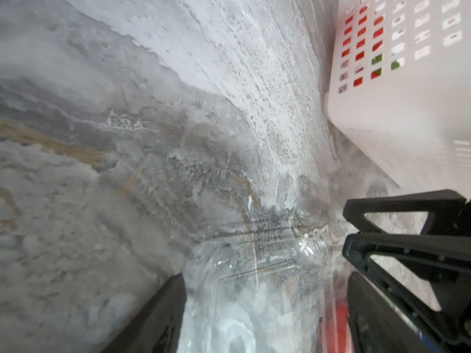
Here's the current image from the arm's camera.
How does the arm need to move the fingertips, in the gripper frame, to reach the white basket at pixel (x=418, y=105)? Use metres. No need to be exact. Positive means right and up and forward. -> (0.09, 0.05, 0.07)
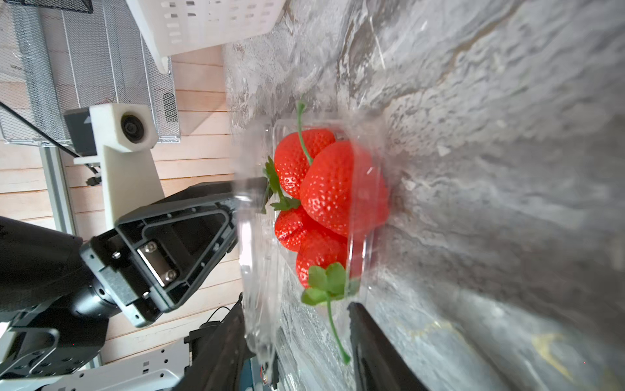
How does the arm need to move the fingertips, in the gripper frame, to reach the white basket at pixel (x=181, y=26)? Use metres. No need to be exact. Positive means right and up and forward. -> (-0.09, 0.12, 0.13)
